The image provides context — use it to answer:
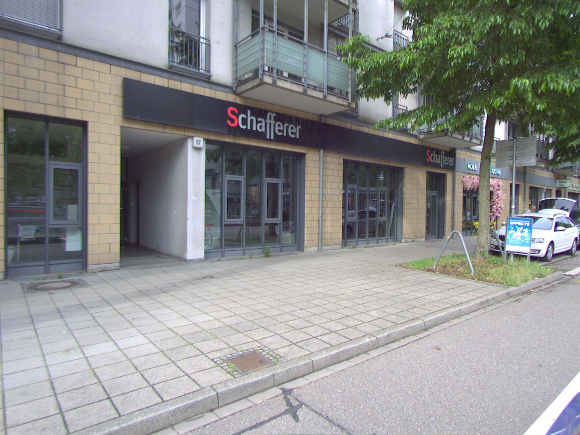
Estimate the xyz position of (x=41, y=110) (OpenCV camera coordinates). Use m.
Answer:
(-4.65, -1.94, 6.88)

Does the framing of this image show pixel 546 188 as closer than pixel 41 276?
No

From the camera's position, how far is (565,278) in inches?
325

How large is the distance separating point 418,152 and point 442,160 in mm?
1876

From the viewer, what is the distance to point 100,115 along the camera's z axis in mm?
7516

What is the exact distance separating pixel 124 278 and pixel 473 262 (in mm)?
7910

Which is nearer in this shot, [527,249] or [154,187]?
[527,249]

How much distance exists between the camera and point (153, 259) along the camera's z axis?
9093 mm

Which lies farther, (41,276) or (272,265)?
(272,265)

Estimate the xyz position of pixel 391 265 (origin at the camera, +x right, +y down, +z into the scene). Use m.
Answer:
(2.54, 1.14, 8.93)

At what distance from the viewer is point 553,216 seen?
1198 cm

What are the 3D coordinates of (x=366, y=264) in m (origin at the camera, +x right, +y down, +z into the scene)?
(1.89, 1.12, 8.83)

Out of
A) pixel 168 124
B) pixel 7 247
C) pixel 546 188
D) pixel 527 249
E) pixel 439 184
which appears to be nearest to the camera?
pixel 7 247

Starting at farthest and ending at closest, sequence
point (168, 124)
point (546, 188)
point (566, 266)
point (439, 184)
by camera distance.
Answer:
point (546, 188)
point (439, 184)
point (566, 266)
point (168, 124)

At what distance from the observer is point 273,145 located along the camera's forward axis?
1024 centimetres

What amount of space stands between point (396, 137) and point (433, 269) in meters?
6.92

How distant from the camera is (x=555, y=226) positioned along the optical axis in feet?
37.7

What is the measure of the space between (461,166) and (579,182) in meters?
21.6

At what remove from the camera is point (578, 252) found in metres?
13.0

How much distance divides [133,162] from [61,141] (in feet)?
8.28

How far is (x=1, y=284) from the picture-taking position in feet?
20.7

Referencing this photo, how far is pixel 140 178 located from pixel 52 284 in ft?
19.3

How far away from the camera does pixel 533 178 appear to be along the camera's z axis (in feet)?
76.5
